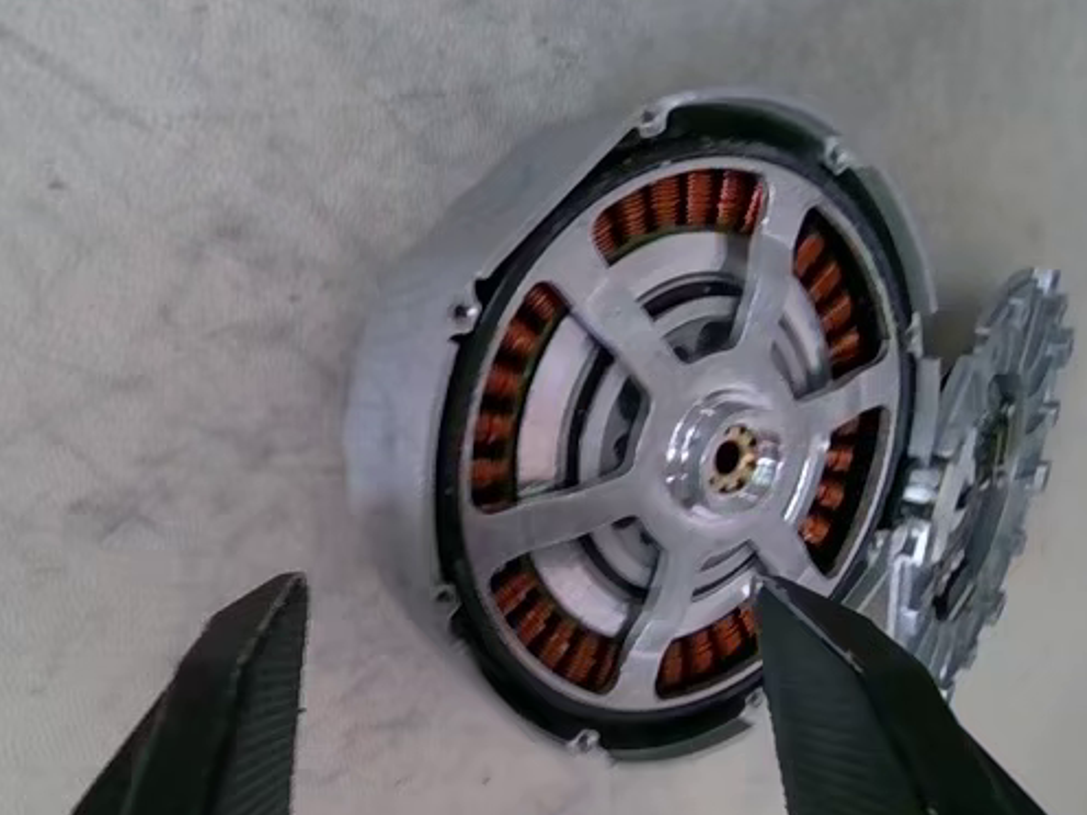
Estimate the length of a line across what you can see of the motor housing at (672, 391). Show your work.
Actual size ~ 9.4 cm
Opposite edges: (431, 633), (884, 180)
Size in pixels = sqrt((884 - 431)**2 + (633 - 180)**2) = 641 px
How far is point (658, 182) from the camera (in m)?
0.111
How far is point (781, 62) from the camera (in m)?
0.145
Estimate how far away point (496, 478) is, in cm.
11.1
